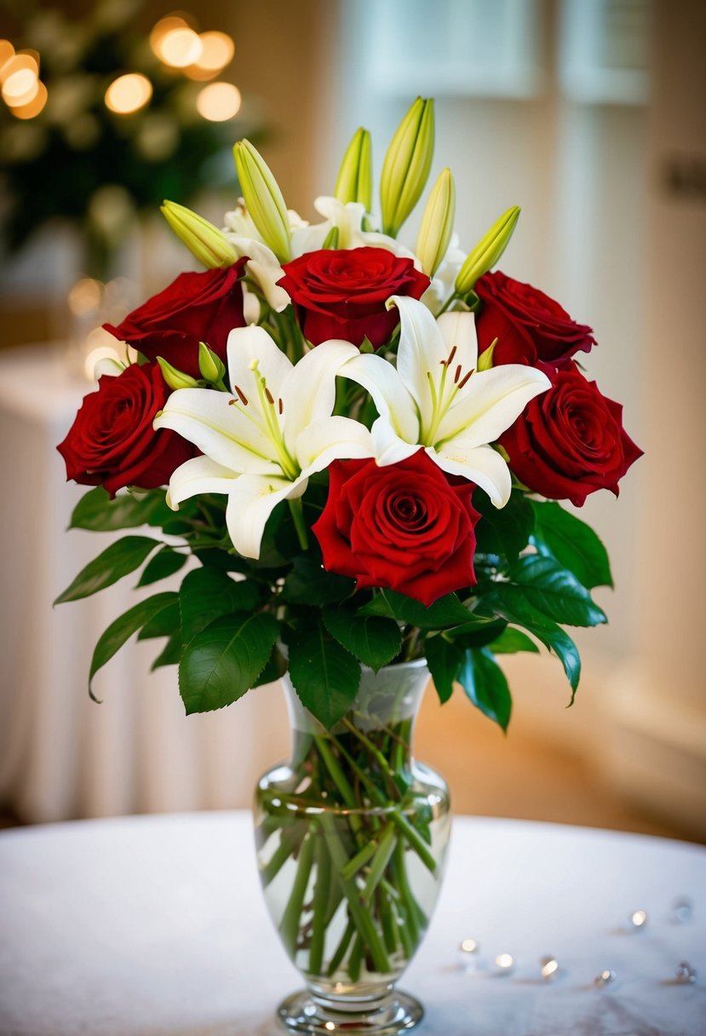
<question>From where the camera stands, is the lily bud at pixel (407, 166) or the red rose at pixel (398, 526) closer? Tell me briefly.</question>
<answer>The nearer one is the red rose.</answer>
<question>What's the distance from my viewpoint to the bouquet at pixel (348, 519), in millimeters? Tell me briefly.</question>
<answer>Its depth is about 1109 mm.</answer>
<question>What's the camera's distance to the white lily at pixel (262, 431), in millimeters? Tell me briefly.</question>
<answer>Around 1170 mm.</answer>
<question>What's the depth of the spot at (201, 871) in this frame, in millimeters? Tell me briefly.</question>
<answer>The spot at (201, 871) sits about 1545 mm away.</answer>
<question>What's the range from the camera to the vase neck at pixel (370, 705), in millimeters? Tell me briefly.</question>
<answer>About 1252 mm from the camera.</answer>
<question>How far does the lily bud at pixel (407, 166) sit from the red rose at pixel (398, 526), in millimeters? Tell me briefly.</question>
<answer>Approximately 303 mm.</answer>
